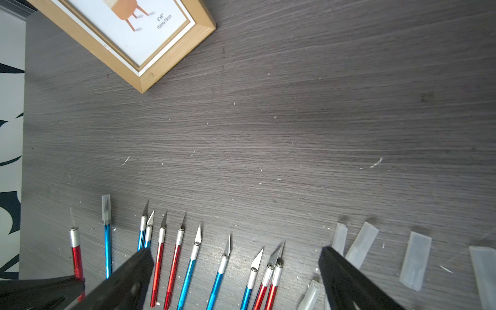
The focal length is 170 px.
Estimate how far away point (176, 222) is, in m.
0.255
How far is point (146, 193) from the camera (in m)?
0.282
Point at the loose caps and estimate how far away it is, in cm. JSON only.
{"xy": [414, 260], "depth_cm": 14.2}
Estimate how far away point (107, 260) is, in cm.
30.2
